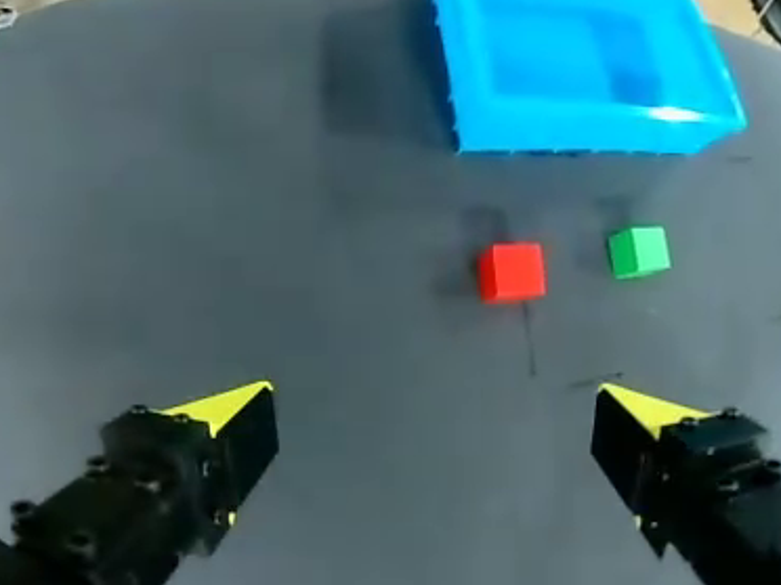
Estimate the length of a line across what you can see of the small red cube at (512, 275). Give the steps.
Physical size: about 3.3 cm
Edges: (512, 244), (512, 300)
Size in the image = 300 - 244 = 56 px
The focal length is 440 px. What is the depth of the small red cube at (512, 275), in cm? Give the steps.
Depth = focal length * physical size / size in the image = 440 * 3.3 / 56 = 25.9 cm
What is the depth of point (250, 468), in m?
0.086
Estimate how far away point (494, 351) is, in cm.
26.1
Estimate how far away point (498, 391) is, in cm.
25.4
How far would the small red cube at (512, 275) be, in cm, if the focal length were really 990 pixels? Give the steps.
Depth = focal length * physical size / size in the image = 990 * 3.3 / 56 = 58.3 cm
